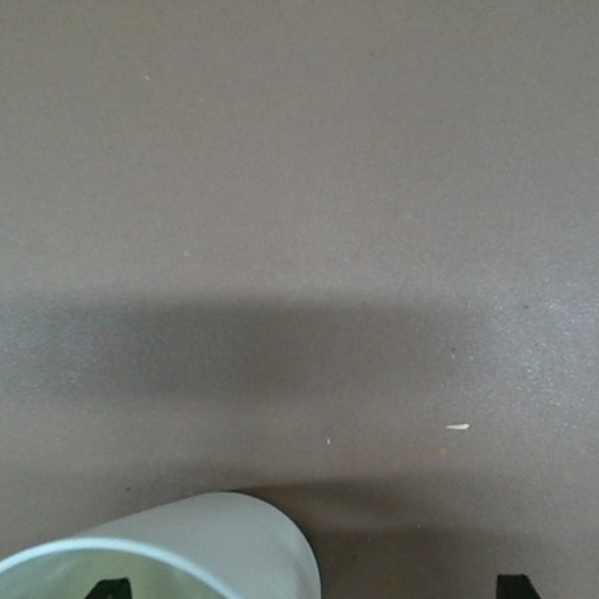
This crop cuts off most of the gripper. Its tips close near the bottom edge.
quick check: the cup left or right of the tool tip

Should be left.

